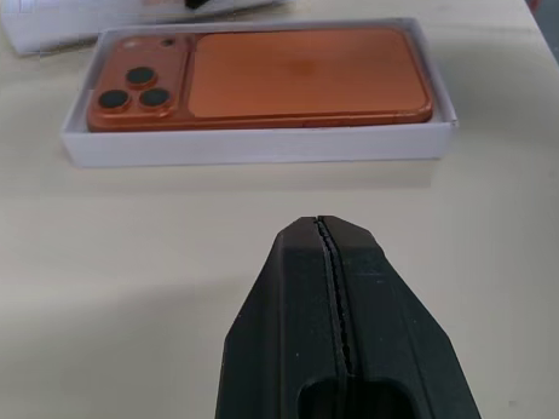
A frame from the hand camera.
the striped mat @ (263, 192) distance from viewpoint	striped mat not visible
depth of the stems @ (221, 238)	stems not visible
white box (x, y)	(248, 147)
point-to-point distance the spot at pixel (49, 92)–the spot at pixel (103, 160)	75 mm
